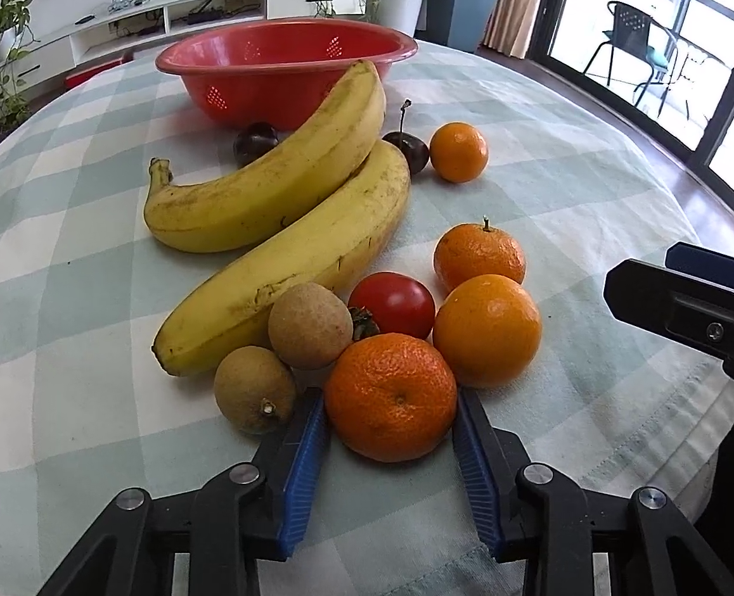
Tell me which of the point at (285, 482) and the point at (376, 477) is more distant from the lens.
That's the point at (376, 477).
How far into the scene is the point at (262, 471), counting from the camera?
Roughly 0.078m.
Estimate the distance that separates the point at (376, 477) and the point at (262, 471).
My estimate is 0.047m.
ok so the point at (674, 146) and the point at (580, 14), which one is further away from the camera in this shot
Looks like the point at (580, 14).
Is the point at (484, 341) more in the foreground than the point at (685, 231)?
yes
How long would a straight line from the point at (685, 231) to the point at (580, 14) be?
Best guess: 2.838m.
